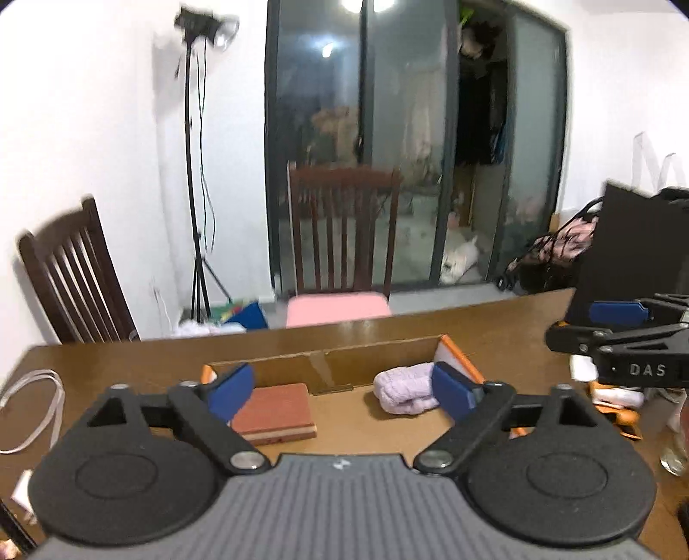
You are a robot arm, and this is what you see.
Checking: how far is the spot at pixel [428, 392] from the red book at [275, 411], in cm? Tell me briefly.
Estimated: 19 cm.
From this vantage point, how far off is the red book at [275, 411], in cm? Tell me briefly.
35 cm.
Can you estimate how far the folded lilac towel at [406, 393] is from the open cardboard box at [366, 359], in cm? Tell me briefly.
7 cm
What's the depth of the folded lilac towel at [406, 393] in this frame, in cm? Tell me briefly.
Close to 38 cm.
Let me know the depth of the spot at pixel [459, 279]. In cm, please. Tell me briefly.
237 cm from the camera.
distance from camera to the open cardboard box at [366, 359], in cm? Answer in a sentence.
It's roughly 43 cm from the lens.
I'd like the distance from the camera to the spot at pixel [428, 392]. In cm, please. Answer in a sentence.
The depth is 39 cm.
